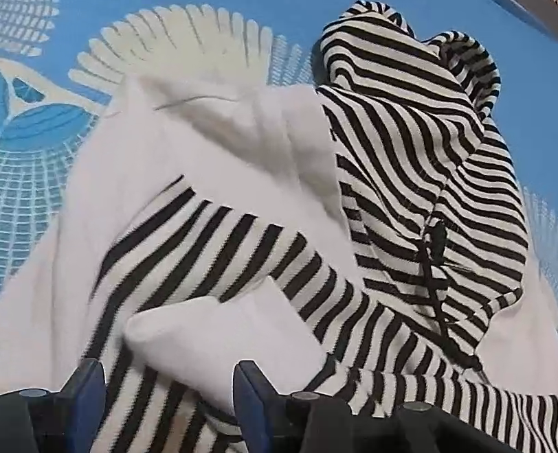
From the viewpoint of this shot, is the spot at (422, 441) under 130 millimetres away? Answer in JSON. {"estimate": true}
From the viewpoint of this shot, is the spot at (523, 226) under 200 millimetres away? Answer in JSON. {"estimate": false}
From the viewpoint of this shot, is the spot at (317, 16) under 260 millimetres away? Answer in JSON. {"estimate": false}
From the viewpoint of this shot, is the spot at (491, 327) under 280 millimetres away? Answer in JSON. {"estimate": false}
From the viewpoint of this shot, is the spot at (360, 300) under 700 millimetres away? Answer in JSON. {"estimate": true}
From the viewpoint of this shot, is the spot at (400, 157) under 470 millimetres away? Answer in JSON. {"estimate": true}
